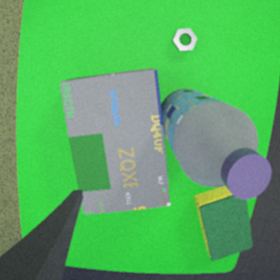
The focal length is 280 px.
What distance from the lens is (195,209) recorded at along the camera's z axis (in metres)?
0.396

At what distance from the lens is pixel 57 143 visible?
36.1cm

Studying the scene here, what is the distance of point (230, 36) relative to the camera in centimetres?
33.3

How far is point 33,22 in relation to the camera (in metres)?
0.318

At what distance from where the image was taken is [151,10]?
321 millimetres

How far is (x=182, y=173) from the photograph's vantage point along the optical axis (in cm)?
38.0

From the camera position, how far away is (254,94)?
35.4cm

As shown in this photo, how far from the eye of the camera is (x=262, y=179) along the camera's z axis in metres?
0.163
